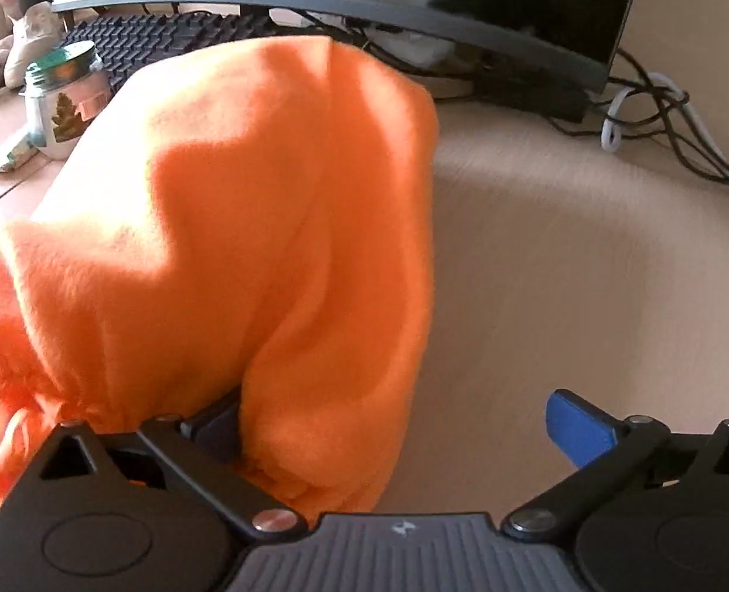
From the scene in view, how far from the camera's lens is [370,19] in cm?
23.8

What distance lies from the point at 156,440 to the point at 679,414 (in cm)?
20.2

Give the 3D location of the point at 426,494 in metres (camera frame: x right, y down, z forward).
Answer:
(0.020, 0.068, 0.138)

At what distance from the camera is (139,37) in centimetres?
33.9

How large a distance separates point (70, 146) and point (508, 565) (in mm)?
369

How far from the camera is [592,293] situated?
8.13 inches

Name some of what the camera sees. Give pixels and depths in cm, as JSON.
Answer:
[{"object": "beige desk", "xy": [604, 257], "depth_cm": 22.7}, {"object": "orange fleece garment", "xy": [235, 233], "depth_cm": 11.8}, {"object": "black keyboard", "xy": [164, 37], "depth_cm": 32.1}, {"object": "green-lidded jar", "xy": [62, 93], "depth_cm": 24.8}]

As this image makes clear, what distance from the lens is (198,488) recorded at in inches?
2.61

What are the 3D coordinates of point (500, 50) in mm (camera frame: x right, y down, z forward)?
(73, -137, 208)

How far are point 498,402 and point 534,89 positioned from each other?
0.986 feet

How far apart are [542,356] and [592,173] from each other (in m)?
0.192

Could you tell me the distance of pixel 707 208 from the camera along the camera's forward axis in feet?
0.923

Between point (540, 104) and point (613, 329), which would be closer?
point (613, 329)

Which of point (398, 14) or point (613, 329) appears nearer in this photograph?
point (613, 329)

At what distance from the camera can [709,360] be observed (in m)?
0.177

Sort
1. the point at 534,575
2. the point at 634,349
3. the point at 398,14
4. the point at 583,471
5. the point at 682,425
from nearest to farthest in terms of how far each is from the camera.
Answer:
the point at 534,575 < the point at 583,471 < the point at 682,425 < the point at 634,349 < the point at 398,14

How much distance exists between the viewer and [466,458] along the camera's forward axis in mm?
147

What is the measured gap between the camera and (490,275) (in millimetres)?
210
